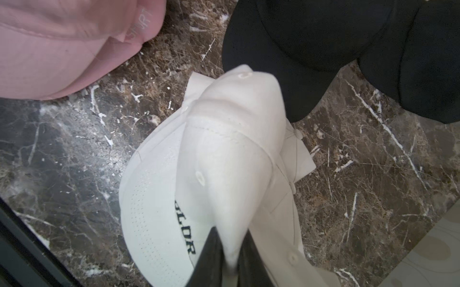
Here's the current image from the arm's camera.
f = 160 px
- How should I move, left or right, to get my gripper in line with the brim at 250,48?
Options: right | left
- right
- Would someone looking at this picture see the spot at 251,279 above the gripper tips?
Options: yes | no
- no
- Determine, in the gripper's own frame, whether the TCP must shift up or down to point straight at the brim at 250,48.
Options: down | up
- up
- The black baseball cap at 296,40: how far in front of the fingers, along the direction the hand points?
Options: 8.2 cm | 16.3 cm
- 16.3 cm
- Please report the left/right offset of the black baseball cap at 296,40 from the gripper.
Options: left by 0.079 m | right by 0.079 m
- right by 0.079 m
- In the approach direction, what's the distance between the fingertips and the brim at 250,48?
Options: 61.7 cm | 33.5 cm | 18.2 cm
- 18.2 cm
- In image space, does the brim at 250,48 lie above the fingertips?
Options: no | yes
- yes
